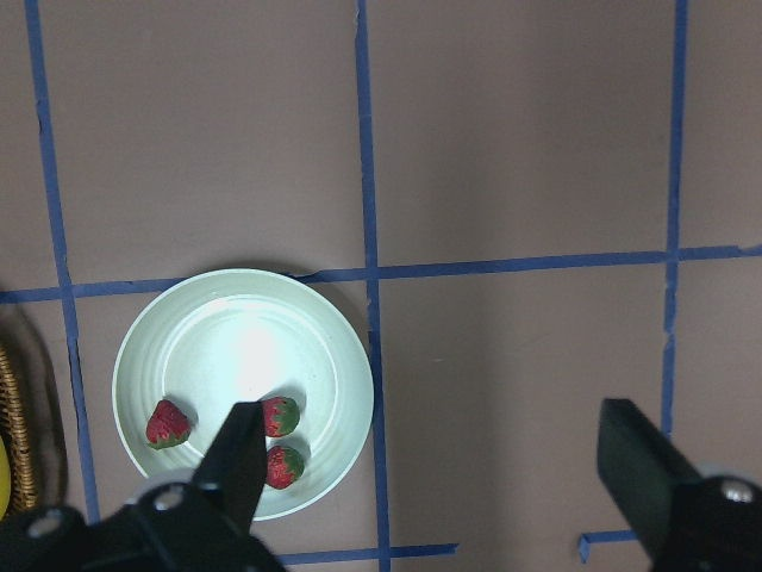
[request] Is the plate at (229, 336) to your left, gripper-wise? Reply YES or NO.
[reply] YES
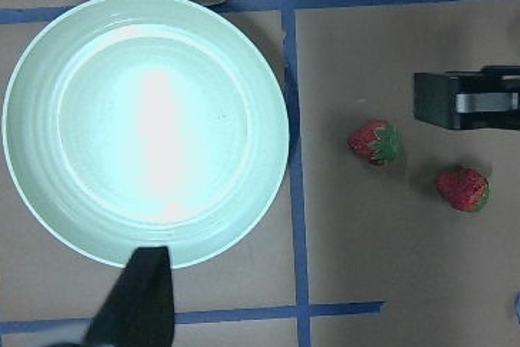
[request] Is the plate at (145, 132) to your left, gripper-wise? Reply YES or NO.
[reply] YES
